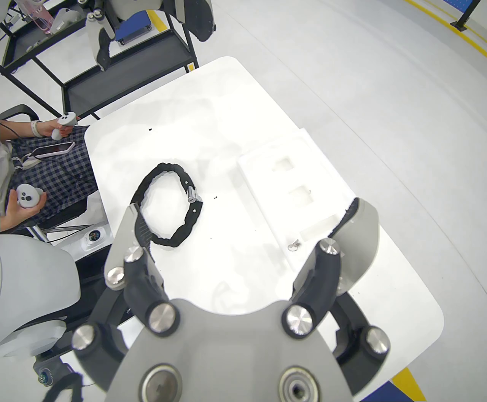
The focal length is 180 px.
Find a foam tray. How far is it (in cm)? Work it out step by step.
Location: (259, 179)
Opposite edges: (264, 217), (341, 177)
Size in pixels = √((341 - 264)² + (217 - 177)²) = 87 px
True size ≈ 21.3 cm
Distance = focal length × true size / size in pixels = 180 × 21.3 / 87 = 44.1 cm
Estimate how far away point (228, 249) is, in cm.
44.4
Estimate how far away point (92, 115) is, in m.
1.27
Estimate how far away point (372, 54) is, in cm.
142.2
